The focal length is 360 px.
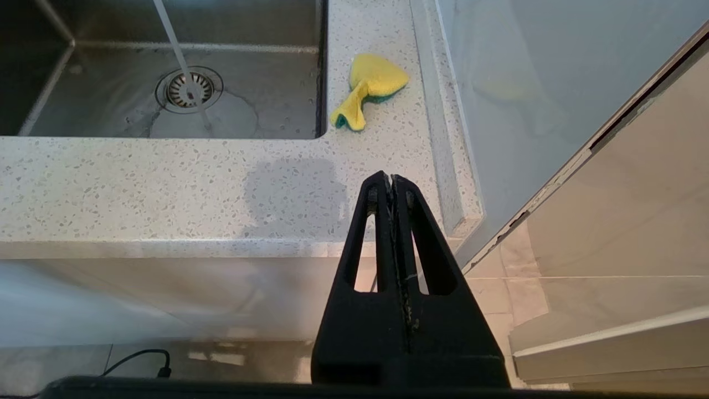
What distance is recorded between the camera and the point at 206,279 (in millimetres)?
355

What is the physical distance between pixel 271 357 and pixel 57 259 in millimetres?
630

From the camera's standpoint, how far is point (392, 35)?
1.366ft

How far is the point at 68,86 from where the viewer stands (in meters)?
0.629

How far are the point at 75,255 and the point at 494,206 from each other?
33.6 centimetres

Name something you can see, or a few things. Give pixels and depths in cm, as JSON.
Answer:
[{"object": "sponge", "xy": [368, 89], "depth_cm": 34.7}]

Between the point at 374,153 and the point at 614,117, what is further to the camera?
the point at 374,153

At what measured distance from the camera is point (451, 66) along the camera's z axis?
33.1 cm

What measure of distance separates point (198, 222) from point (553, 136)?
0.260 m

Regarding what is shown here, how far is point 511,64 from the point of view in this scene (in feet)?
0.756

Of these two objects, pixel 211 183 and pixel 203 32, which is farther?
pixel 203 32

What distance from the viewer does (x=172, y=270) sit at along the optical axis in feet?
1.092

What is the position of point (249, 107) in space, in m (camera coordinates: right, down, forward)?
(-0.192, -0.167, 0.637)

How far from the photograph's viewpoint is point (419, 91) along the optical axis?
14.72 inches

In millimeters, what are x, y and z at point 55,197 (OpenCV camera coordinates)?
(-249, -4, 292)

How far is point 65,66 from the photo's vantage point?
25.48 inches

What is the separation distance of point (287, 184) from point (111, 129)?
46.4 centimetres

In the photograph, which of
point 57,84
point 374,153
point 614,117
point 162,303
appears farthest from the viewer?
point 57,84
